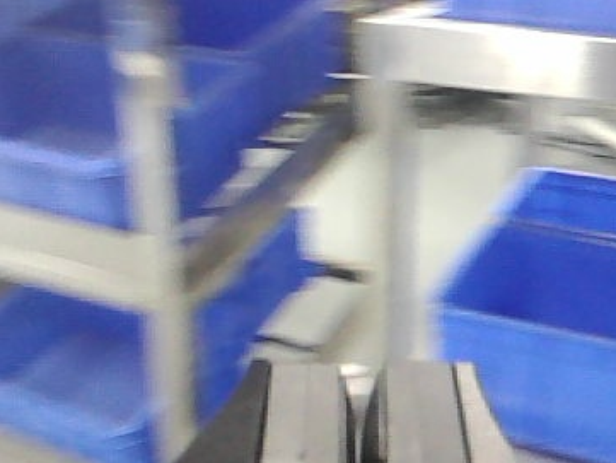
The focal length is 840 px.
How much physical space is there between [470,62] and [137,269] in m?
0.570

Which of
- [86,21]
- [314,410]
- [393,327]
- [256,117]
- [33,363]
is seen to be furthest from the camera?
[33,363]

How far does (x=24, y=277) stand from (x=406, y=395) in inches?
50.01

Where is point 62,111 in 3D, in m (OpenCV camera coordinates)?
(-0.434, -0.212, 1.508)

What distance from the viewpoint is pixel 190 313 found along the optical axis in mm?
1168

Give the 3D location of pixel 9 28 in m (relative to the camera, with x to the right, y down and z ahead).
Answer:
(-0.504, -0.344, 1.448)

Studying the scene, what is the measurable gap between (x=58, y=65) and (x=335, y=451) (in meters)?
1.475

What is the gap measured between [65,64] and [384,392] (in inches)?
57.13

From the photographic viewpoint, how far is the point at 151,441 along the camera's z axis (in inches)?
50.09

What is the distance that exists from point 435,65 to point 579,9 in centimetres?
14.3

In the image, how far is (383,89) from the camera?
875 mm

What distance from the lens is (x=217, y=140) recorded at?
1.223 metres

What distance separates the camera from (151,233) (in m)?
1.111

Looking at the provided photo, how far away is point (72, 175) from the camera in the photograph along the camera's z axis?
3.802 feet

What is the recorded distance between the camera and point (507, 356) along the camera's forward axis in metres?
1.007

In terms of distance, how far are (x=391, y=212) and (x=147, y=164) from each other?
0.332 metres

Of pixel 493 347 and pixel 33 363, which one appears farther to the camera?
pixel 33 363

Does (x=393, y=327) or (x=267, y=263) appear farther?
(x=267, y=263)

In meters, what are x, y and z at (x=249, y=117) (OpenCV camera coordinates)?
(-0.089, -0.176, 1.296)

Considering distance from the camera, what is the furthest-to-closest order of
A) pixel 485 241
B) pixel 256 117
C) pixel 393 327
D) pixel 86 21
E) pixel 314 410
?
pixel 86 21 → pixel 256 117 → pixel 485 241 → pixel 393 327 → pixel 314 410

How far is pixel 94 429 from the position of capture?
51.11 inches

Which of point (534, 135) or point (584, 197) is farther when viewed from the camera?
point (534, 135)

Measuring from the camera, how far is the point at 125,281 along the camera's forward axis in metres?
1.187
